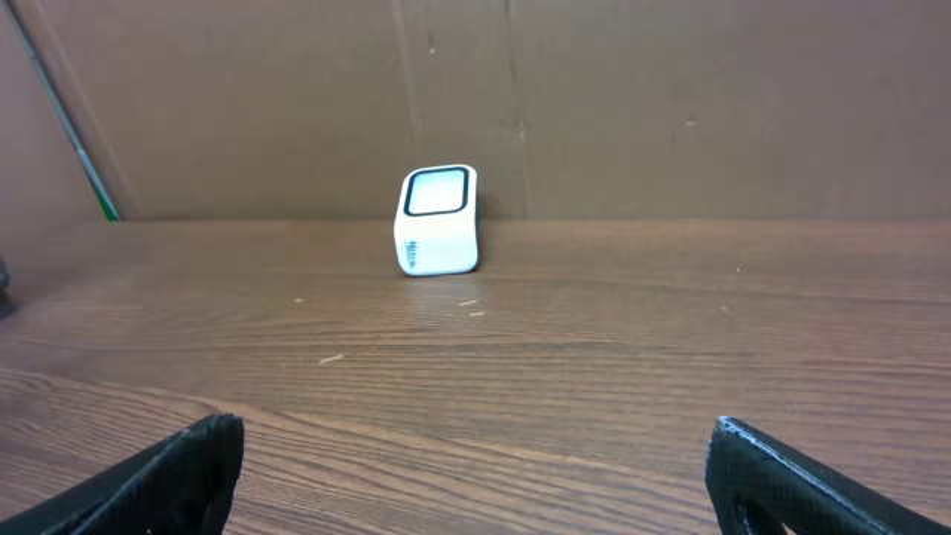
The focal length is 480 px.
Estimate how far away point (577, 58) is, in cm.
54.2
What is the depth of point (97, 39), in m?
0.771
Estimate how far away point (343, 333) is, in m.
0.460
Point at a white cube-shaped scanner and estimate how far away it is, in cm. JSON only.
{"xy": [437, 210], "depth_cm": 53.1}
